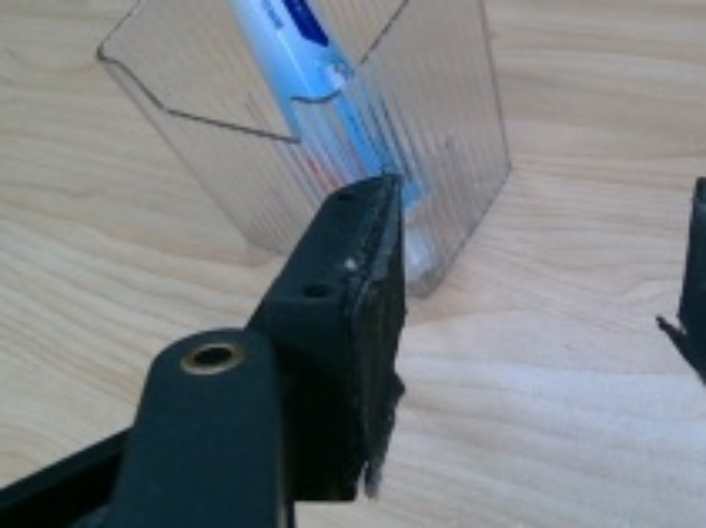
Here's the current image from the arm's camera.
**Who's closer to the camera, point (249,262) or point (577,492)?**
Point (577,492) is in front.

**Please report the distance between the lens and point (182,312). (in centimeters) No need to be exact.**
Roughly 32cm.

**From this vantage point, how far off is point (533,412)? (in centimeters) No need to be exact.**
Close to 24cm.

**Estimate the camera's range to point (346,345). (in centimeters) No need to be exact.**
8cm, roughly.

